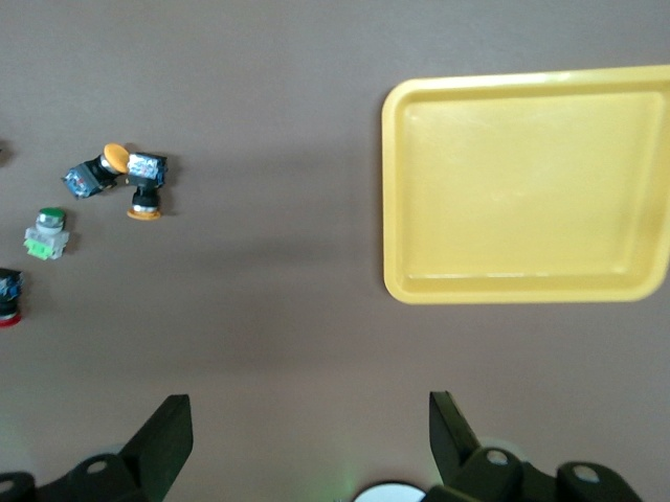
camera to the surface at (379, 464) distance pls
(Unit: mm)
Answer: 642
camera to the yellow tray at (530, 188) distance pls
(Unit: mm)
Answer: 477
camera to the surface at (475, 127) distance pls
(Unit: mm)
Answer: 458
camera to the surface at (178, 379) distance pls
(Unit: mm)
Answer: 611
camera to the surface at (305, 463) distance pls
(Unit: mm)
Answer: 652
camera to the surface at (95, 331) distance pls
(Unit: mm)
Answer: 593
